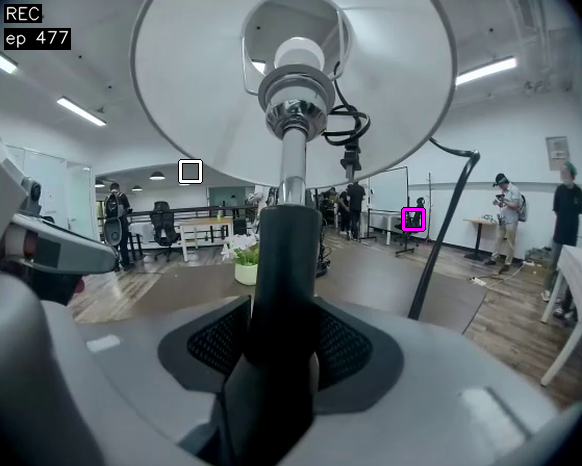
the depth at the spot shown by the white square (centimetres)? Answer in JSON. {"answer_cm": 375}
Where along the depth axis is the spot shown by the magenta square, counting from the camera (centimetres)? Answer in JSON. {"answer_cm": 303}
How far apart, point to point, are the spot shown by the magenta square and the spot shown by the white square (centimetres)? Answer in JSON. {"answer_cm": 580}
